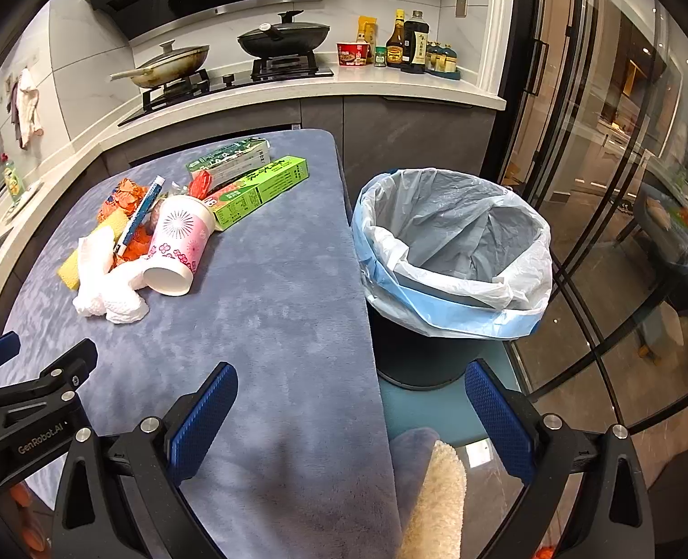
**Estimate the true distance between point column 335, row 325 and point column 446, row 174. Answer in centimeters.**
30.0 centimeters

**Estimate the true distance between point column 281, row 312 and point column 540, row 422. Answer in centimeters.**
20.7 centimeters

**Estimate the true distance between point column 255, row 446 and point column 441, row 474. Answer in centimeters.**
24.0 centimeters

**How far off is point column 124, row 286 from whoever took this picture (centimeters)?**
21.2 centimeters

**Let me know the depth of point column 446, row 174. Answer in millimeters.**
383 millimeters

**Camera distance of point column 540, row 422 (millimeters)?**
61 millimeters

